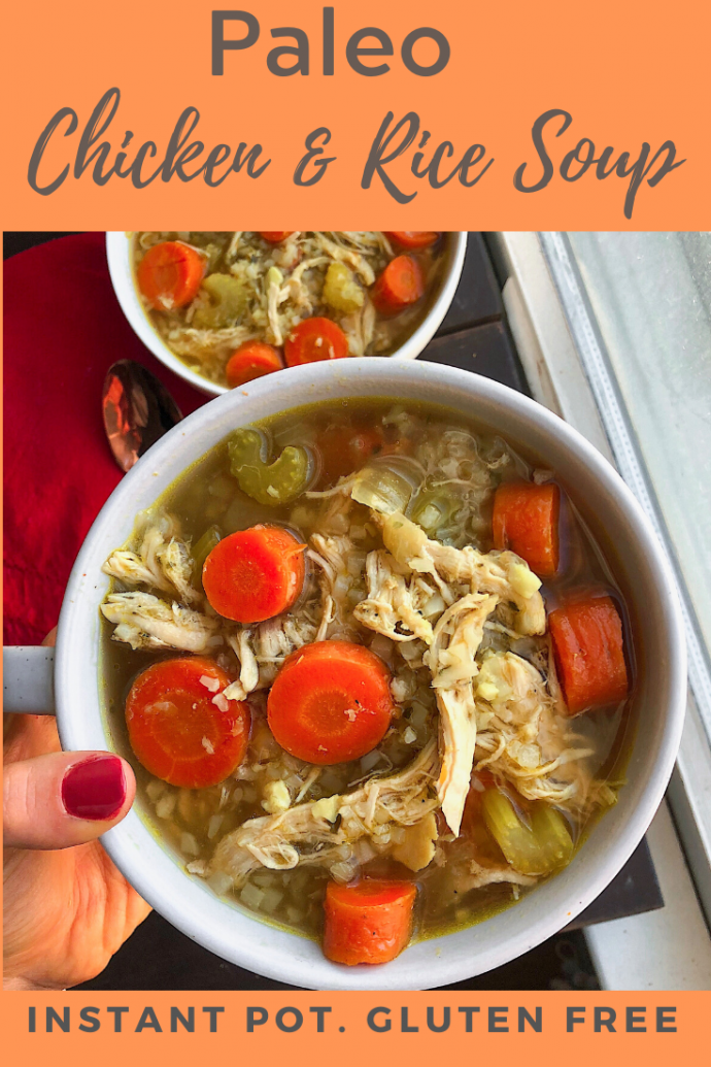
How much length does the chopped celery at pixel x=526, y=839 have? 25 mm
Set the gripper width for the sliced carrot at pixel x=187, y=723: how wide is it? 28 mm
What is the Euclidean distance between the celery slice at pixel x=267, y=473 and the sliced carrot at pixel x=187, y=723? 63 mm
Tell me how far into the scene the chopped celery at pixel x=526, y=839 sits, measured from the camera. 256 mm
